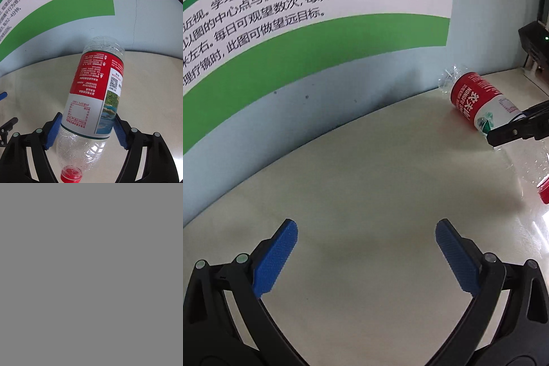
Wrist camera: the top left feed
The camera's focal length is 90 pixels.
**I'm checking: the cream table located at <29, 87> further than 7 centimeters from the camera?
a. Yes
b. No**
a.

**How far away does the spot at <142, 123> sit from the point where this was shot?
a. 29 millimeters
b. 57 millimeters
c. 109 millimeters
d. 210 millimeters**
c.

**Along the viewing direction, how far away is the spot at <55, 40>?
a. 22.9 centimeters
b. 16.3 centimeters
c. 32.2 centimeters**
b.

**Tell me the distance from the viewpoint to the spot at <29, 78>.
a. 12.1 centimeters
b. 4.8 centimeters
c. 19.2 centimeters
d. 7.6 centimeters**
c.

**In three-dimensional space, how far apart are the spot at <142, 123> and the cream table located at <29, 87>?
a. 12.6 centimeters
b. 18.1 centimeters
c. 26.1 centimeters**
c.

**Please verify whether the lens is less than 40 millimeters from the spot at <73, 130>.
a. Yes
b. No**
b.

